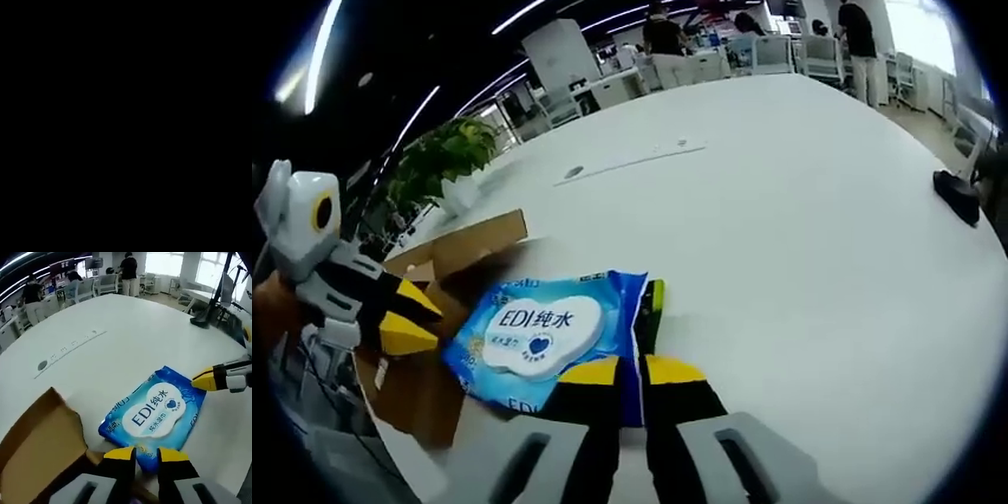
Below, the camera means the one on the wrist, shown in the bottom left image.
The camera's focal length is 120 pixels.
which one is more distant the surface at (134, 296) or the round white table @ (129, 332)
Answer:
The surface at (134, 296)
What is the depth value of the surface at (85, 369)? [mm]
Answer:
298 millimeters
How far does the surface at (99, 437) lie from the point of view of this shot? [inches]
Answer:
7.6 inches
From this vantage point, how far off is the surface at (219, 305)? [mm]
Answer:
490 millimeters
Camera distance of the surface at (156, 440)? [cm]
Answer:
14.8 centimeters
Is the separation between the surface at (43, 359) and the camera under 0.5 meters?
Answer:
Yes
